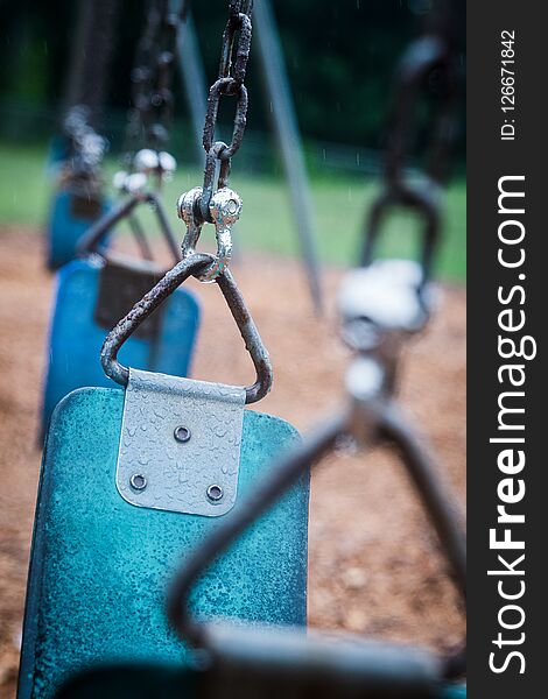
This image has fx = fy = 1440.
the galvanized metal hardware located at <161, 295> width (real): 3.0 inches
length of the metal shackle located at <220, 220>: 1.9 inches
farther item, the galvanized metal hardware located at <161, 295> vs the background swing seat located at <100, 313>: the background swing seat
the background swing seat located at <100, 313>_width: 4.7 inches
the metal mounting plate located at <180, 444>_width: 2.6 inches
